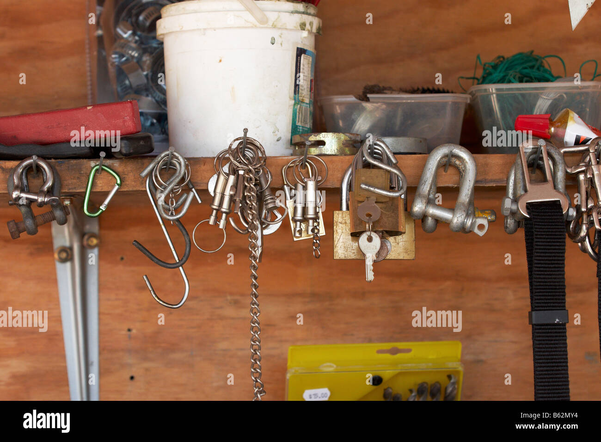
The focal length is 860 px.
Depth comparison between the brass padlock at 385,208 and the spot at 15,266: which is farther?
The spot at 15,266 sits farther back.

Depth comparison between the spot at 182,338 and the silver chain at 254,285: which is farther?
The spot at 182,338 sits farther back.

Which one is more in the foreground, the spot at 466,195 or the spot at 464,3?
The closer one is the spot at 466,195.

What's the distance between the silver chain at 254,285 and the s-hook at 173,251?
Close to 8.2 centimeters.

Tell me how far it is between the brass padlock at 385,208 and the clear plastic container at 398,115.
Approximately 13.3 centimeters.

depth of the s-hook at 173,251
About 71.1 centimeters from the camera.

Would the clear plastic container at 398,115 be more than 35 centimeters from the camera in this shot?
Yes

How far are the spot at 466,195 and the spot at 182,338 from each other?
About 38.1 centimeters, straight-line.

